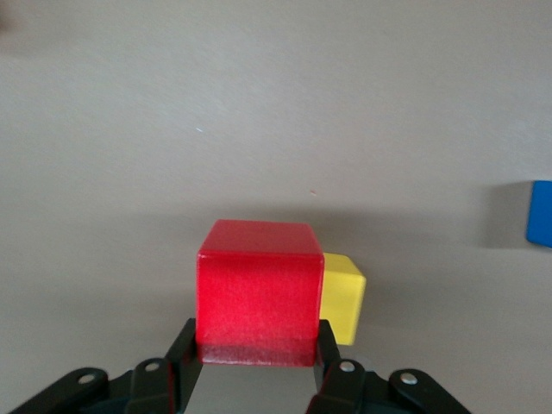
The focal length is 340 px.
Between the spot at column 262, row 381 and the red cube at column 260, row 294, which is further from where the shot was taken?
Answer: The spot at column 262, row 381.
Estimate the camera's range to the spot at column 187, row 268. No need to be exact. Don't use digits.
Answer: Twenty-six centimetres.
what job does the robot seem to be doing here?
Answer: It seems to be picking up or moving coloured blocks on a plain surface.
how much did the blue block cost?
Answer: Can't tell from a photo
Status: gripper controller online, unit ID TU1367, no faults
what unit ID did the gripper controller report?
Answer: TU1367
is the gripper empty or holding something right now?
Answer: Looks like it's holding something
